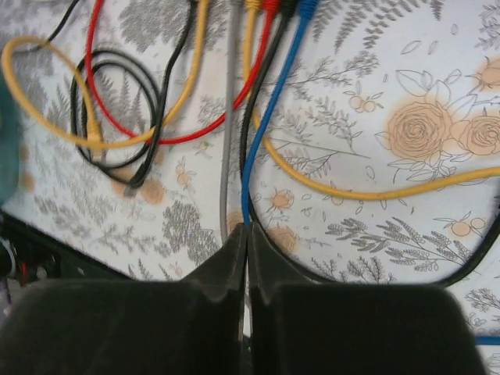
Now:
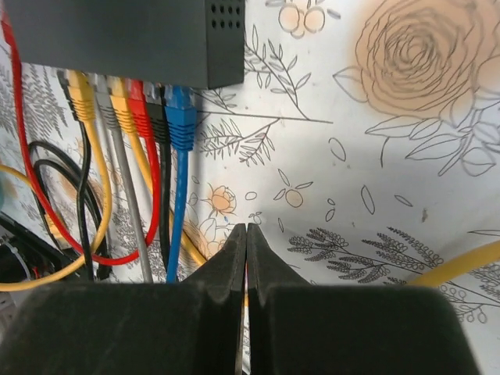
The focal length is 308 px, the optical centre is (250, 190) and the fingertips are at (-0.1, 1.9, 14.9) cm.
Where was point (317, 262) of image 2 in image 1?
[344, 240]
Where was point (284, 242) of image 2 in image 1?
[324, 228]
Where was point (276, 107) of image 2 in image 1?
[338, 145]
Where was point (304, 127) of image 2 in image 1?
[352, 158]
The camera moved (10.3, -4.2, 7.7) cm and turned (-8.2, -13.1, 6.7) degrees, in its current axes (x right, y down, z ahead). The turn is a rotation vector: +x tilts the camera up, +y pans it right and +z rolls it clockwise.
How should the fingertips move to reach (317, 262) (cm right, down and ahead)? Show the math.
In image 1: (344, 240)
Lens distortion: small
With the camera's turn undone = (344, 240) rotated by (8.2, 13.1, -6.7) degrees = (430, 182)
Parallax in x = 430 - 317 = 113 px
Pixels from centre = 430 - 250 = 180 px
Depth = (focal length * move right - pixels from centre * move ahead) / parallax = (308 * 10.3 - 180 * 7.7) / 113 = (3172.4 - 1386) / 113 = 1786.4 / 113 = 15.8 cm
Right of the camera = (x - centre x) * depth / focal length = (317 - 250) * 15.8 / 308 = 3.4 cm
Down from the camera = (y - centre y) * depth / focal length = (262 - 190) * 15.8 / 308 = 3.7 cm
Offset = (right, down, depth) - fingertips = (3.4, 3.7, 15.8) - (-0.1, 1.9, 14.9) = (3.5, 1.8, 0.9) cm
Is that point where the fingertips would close? no
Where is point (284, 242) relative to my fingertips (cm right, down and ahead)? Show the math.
In image 1: (324, 228)
Lens distortion: small
With the camera's turn undone = (324, 228) rotated by (8.2, 13.1, -6.7) degrees = (405, 171)
Parallax in x = 405 - 284 = 121 px
Pixels from centre = 405 - 250 = 155 px
Depth = (focal length * move right - pixels from centre * move ahead) / parallax = (308 * 10.3 - 155 * 7.7) / 121 = (3172.4 - 1193.5) / 121 = 1978.9 / 121 = 16.4 cm
Right of the camera = (x - centre x) * depth / focal length = (284 - 250) * 16.4 / 308 = 1.8 cm
Down from the camera = (y - centre y) * depth / focal length = (242 - 190) * 16.4 / 308 = 2.8 cm
Offset = (right, down, depth) - fingertips = (1.8, 2.8, 16.4) - (-0.1, 1.9, 14.9) = (1.9, 0.9, 1.5) cm
Is that point where the fingertips would close? maybe
